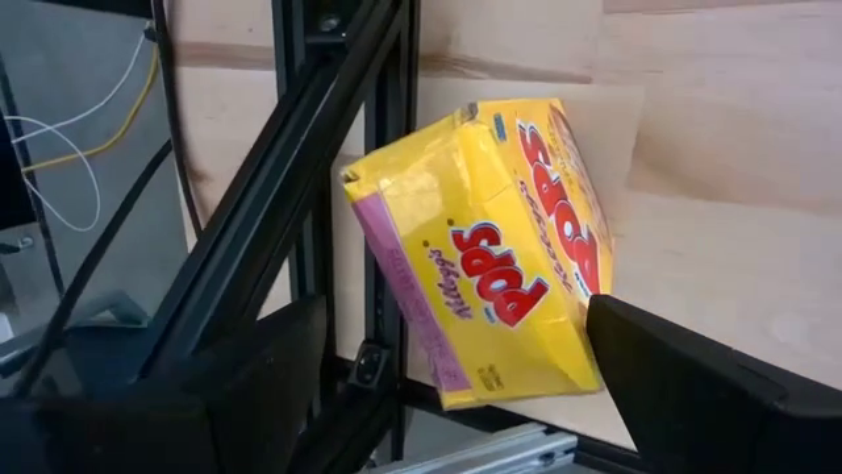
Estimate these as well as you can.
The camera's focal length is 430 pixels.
Prompt: Say how far the tool tip is from the black frame rail at <284, 199>.
Response: 2.8 in.

Prompt: Determine the displacement, expressed in the gripper frame, that brings the fingertips to the yellow box at <492, 249>.
Response: Right 0.3 in / up 0.7 in / back 0.0 in.

